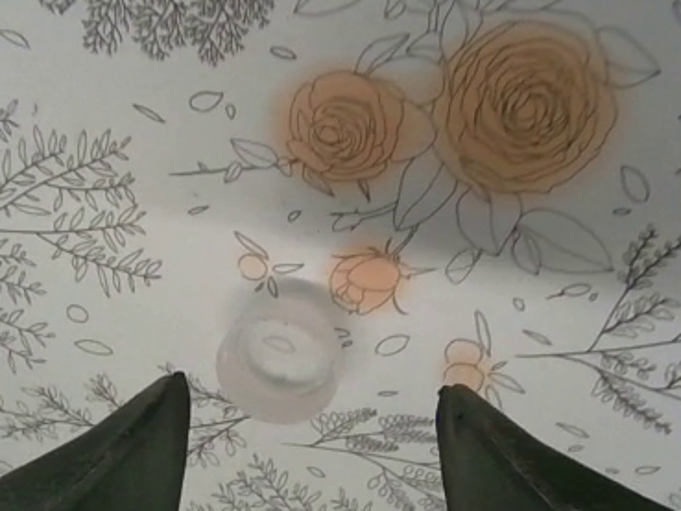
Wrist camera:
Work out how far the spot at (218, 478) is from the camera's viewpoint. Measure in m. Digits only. 0.221
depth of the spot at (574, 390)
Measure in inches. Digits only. 7.5
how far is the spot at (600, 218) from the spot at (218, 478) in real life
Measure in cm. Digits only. 13.5
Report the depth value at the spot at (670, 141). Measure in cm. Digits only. 16.4
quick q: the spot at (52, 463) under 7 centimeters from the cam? No.
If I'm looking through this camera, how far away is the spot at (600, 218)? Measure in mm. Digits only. 173
